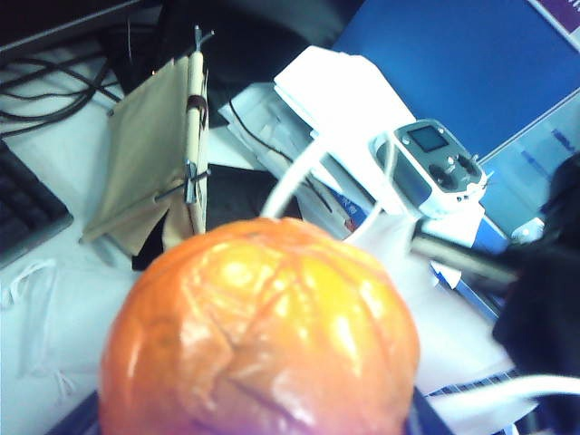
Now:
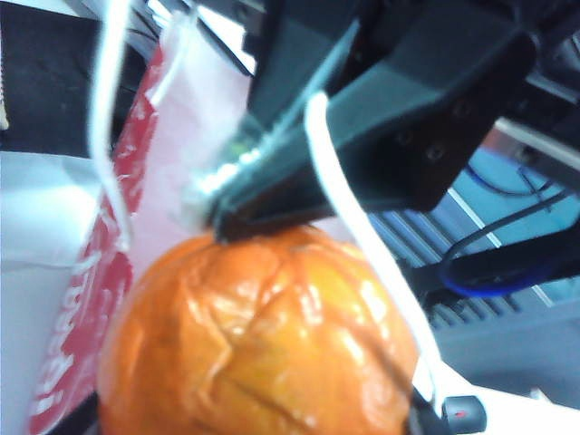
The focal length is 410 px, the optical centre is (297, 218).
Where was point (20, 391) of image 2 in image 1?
out of view
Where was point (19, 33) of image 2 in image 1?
[215, 184]
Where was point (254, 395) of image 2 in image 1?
moved
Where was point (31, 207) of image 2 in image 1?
hidden
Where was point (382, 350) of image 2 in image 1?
moved
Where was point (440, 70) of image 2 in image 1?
out of view
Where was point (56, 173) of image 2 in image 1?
hidden
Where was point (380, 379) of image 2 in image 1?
moved
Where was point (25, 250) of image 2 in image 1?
hidden
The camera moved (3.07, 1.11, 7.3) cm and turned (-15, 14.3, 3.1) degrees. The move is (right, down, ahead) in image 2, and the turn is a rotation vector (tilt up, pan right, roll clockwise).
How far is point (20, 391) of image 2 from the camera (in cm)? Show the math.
In image 1: out of view, so can't triangulate
Depth by eye ≈ 31.5 cm
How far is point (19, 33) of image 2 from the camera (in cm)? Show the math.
In image 1: (215, 184)
Lens distortion: small
Without the rotation = (215, 184) rotated by (15, -14.3, -3.1) degrees = (86, 70)
Disparity in x = 86 - 19 = 67 px
Pixels from centre = 86 - 297 = -211 px
Depth = (focal length · move right - pixels from centre · move ahead) / disparity = (410 · 3.07 - (-211) · 7.3) / 67 = (1258.7 - (-1540.3)) / 67 = 2799 / 67 = 41.8 cm
